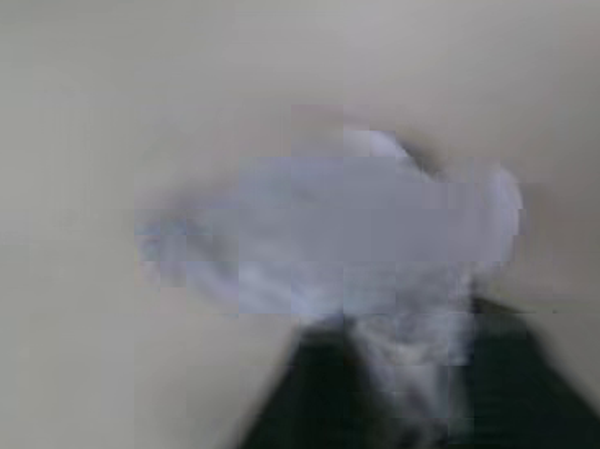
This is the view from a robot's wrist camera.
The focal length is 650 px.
Guess how far pixel <396, 364> is from the lens. (in mm) A rough figure will do. Write numbers in words. -> eighty-one millimetres
i need the depth for pixel <304, 253>
(in mm) A rough figure will do. Write numbers in words. -> ninety-six millimetres
If you measured from the camera, how much farther would pixel <304, 172> be than pixel <401, 353>, in mm? A rough figure will do. Write numbers in words. -> twenty-two millimetres
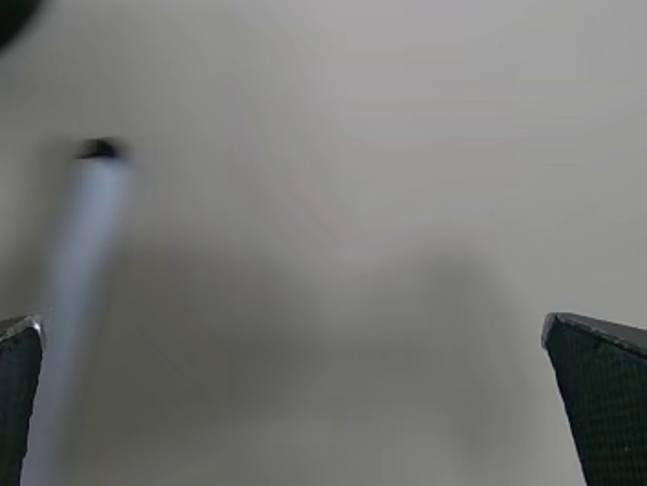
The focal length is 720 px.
Guess how far pixel <267, 357> is from the lens. (in mm) A rough figure will do. Write numbers in words. -> one hundred eighteen millimetres
i need the depth for pixel <26, 267>
(in mm) A rough figure will do. Write numbers in words. -> one hundred seventeen millimetres
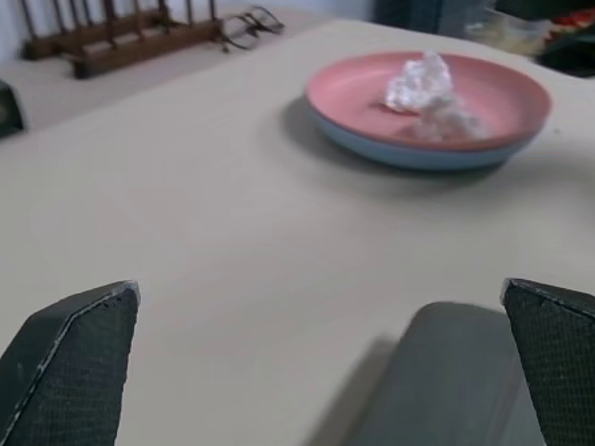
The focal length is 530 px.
Guess how far pixel <575, 363> is from the lens. (in mm) A rough figure will do. Write numbers in words. -> seventy-seven millimetres
i need the depth for pixel <566, 438>
(in mm) A rough figure will do. Write numbers in words. -> eighty-one millimetres
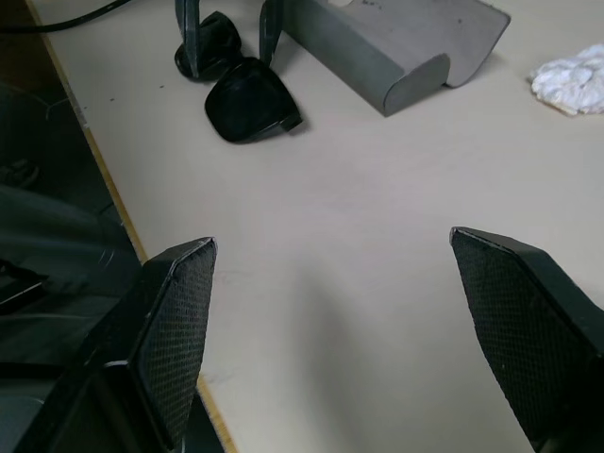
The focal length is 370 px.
Guess how far pixel <197, 294> is from the lens. (in mm) A rough figure will do. Write numbers in words. -> eighty-four millimetres
i need the depth for pixel <269, 142>
(in mm) A rough figure will do. Write numbers in words. -> two hundred thirty-four millimetres
